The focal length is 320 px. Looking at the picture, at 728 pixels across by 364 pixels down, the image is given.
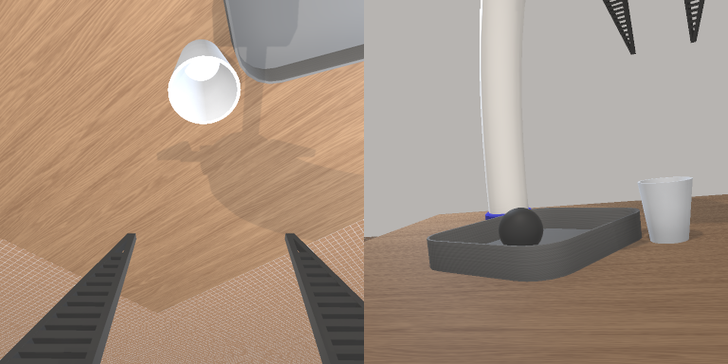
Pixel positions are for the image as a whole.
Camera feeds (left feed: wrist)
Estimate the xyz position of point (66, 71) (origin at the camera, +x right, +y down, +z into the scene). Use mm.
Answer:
(-128, -123, 361)

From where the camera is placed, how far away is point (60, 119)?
0.40m

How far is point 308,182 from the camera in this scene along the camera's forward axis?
18.48 inches

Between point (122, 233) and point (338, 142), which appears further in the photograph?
point (122, 233)

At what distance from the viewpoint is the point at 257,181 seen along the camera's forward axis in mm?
468

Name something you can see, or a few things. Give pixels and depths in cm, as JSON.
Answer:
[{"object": "cup", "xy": [203, 84], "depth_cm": 35.6}]

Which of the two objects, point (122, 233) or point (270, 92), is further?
point (122, 233)

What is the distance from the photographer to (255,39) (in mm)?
331

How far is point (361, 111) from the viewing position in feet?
1.28

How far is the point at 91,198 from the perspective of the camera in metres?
0.49

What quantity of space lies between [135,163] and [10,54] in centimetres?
18.8

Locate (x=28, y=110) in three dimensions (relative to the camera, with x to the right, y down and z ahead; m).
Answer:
(-0.184, -0.086, 0.394)

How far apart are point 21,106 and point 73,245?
0.27 m

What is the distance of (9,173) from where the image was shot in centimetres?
45.9

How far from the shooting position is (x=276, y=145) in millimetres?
424

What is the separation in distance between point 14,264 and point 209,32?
6.588ft

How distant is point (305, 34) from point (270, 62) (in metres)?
0.04

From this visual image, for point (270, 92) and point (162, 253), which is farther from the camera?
point (162, 253)
